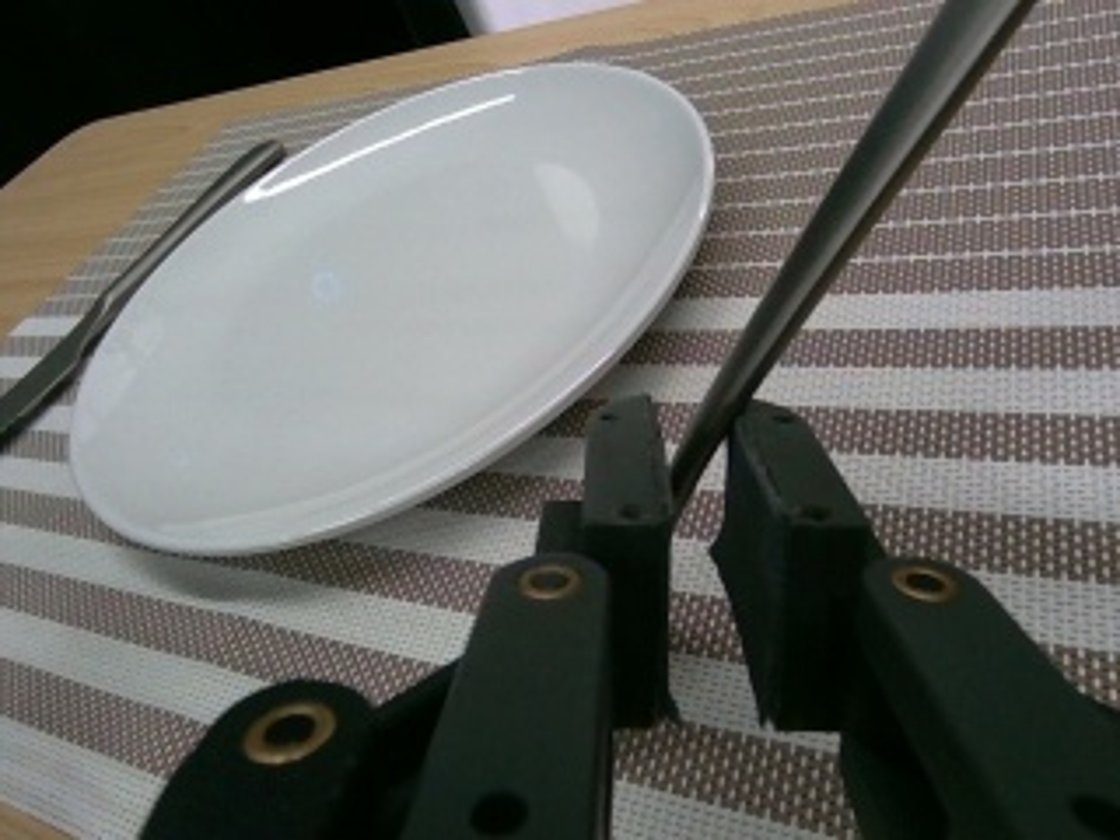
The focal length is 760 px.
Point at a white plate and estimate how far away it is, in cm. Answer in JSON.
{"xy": [393, 309], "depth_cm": 22.5}
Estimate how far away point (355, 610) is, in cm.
16.3
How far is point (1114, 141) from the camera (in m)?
0.179
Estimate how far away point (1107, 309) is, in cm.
15.0
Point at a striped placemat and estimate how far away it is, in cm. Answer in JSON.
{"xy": [1072, 376], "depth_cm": 14.3}
